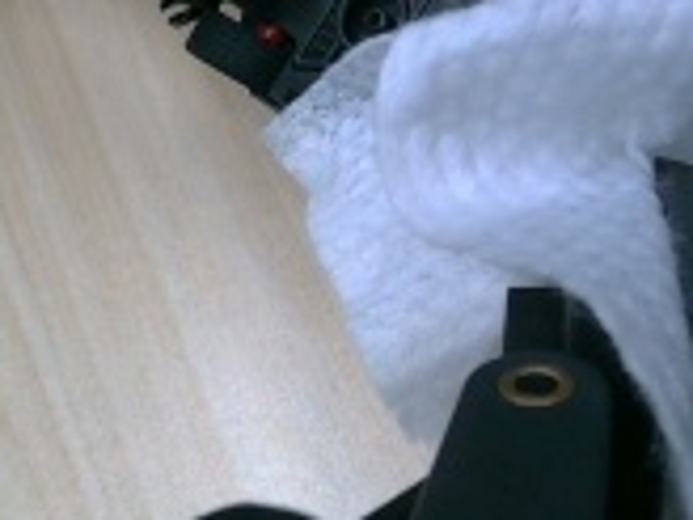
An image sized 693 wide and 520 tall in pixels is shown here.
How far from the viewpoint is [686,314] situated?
7.5cm

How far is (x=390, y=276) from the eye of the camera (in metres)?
0.099

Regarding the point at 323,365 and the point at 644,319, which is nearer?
the point at 644,319

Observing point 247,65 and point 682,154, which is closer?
point 682,154

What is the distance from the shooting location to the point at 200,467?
0.148m

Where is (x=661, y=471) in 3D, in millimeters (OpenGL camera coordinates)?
(25, -17, -72)

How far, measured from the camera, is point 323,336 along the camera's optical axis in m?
0.151

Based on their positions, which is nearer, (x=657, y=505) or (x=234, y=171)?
(x=657, y=505)

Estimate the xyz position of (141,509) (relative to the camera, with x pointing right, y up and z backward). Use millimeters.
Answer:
(-28, -36, -148)

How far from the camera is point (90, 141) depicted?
7.52 inches

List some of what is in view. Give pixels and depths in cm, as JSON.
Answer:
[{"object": "white wipe", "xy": [547, 133], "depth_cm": 9.2}]

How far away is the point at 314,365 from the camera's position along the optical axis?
149 millimetres

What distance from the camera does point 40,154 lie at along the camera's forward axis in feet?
0.636

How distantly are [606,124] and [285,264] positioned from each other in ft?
0.264

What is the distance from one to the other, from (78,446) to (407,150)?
3.35 inches

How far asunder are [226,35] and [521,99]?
7.0 cm

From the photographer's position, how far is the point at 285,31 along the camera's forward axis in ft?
0.480
